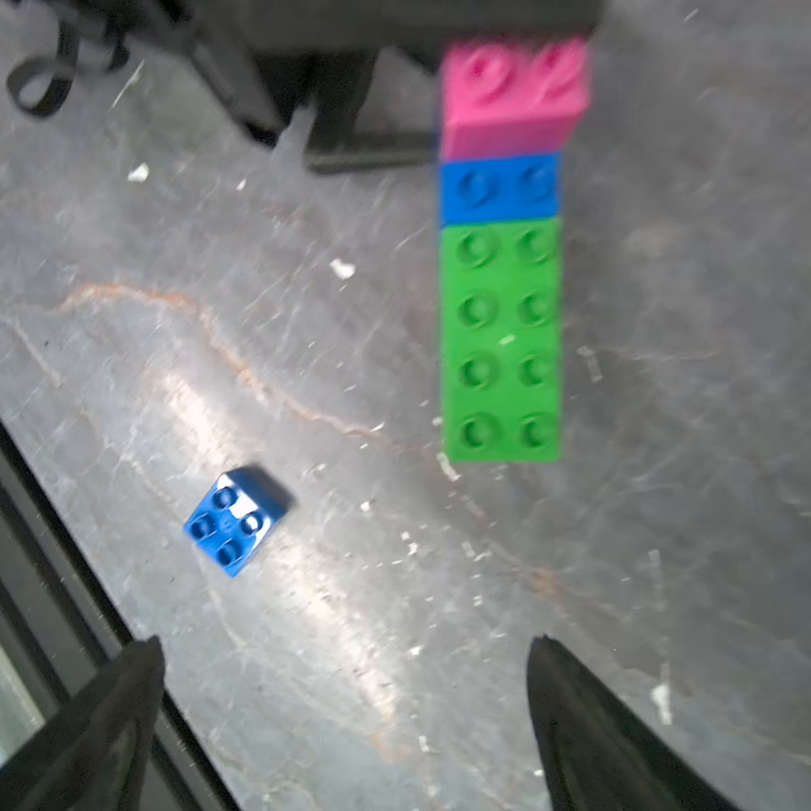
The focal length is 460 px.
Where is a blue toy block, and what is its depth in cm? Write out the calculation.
Position in the image: (501, 190)
Endpoints: (441, 195), (557, 185)
Size in the image = sqrt((557 - 441)**2 + (195 - 185)**2) = 116 px
Physical size ~ 3.1 cm
Depth = focal length * physical size / size in the image = 460 * 3.1 / 116 = 12.3 cm
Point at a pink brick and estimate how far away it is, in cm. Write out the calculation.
Position in the image: (515, 91)
Endpoints: (443, 102), (590, 96)
Size in the image = sqrt((590 - 443)**2 + (102 - 96)**2) = 147 px
Physical size ~ 3.4 cm
Depth = focal length * physical size / size in the image = 460 * 3.4 / 147 = 10.6 cm
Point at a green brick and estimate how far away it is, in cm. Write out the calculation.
Position in the image: (501, 260)
Endpoints: (442, 340), (560, 339)
Size in the image = sqrt((560 - 442)**2 + (340 - 339)**2) = 118 px
Physical size ~ 3.2 cm
Depth = focal length * physical size / size in the image = 460 * 3.2 / 118 = 12.5 cm
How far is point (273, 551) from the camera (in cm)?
21.8
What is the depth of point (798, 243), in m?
0.183
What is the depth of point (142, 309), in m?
0.230
